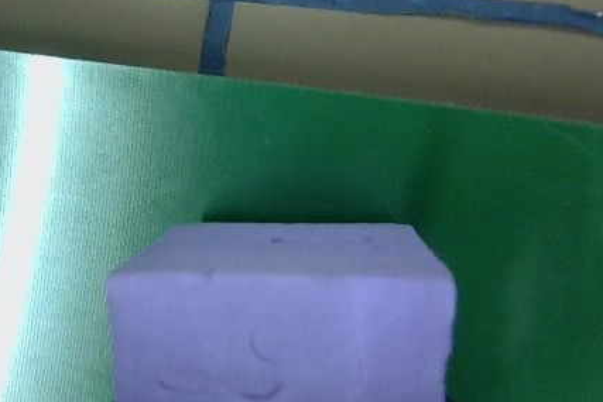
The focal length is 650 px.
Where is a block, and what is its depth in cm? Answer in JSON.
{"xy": [281, 350], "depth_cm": 12.5}
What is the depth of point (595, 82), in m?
0.23
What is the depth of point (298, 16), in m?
0.24
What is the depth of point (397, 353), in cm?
12.2
